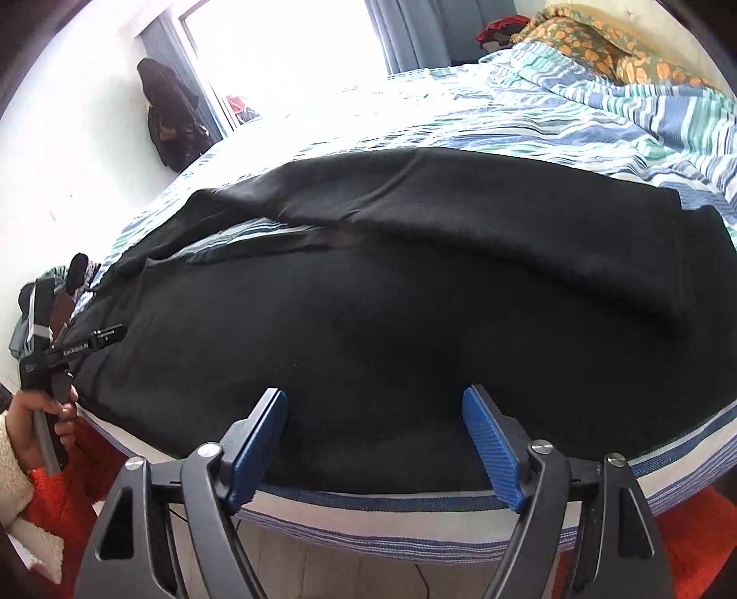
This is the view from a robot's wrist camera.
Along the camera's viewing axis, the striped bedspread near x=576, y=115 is 10.7 in out.
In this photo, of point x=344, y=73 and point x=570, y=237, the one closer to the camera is point x=570, y=237.
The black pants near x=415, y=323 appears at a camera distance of 5.1 in.
